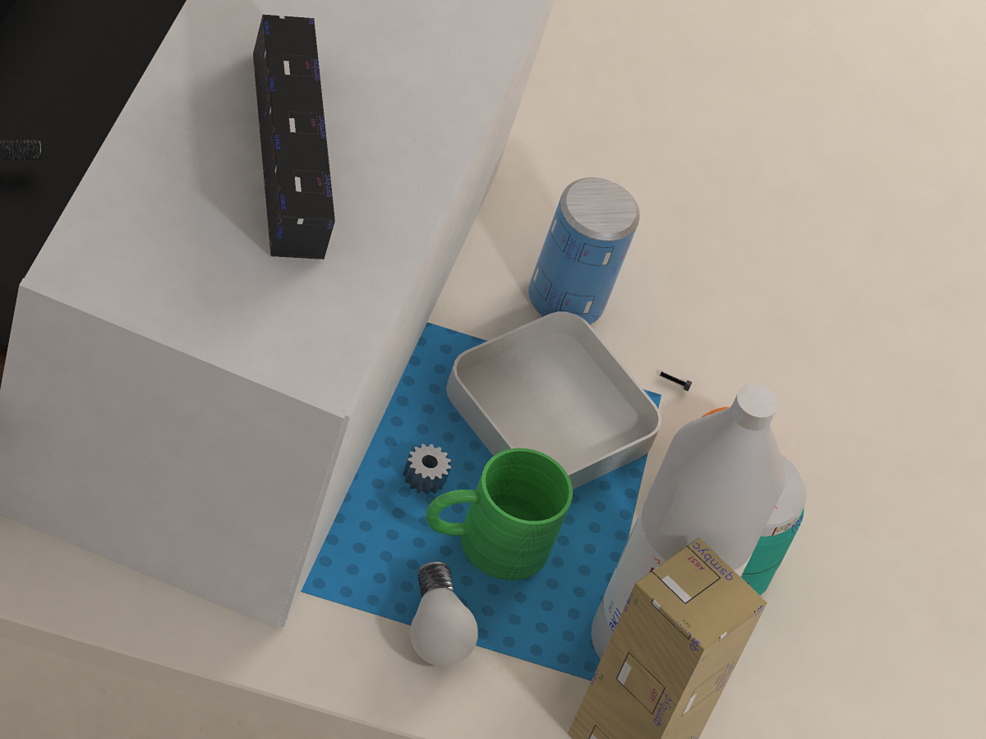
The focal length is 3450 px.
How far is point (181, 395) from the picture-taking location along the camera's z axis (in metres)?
2.437

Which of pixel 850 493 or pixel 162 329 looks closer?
pixel 162 329

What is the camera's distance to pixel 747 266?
2935mm

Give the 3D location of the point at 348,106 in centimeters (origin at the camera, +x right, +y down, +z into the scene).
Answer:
(-10.8, -19.7, 257.9)

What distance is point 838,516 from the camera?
9.154 ft

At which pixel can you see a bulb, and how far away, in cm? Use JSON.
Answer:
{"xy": [441, 619], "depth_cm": 258.1}

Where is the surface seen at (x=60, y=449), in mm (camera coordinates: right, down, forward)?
(-317, 59, 2529)

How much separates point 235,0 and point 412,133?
0.176 meters

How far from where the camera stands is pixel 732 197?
9.778ft

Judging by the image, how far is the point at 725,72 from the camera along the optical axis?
3071 mm

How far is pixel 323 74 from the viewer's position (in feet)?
8.508

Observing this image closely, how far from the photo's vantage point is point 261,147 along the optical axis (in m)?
2.531

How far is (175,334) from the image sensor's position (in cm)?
241.1

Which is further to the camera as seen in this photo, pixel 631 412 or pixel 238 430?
pixel 631 412

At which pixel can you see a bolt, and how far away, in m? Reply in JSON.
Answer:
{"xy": [677, 381], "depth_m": 2.834}

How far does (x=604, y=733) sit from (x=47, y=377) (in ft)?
1.611

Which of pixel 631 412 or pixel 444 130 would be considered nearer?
pixel 444 130

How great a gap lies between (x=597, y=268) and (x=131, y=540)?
459 mm

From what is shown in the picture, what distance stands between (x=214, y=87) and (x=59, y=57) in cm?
16.3
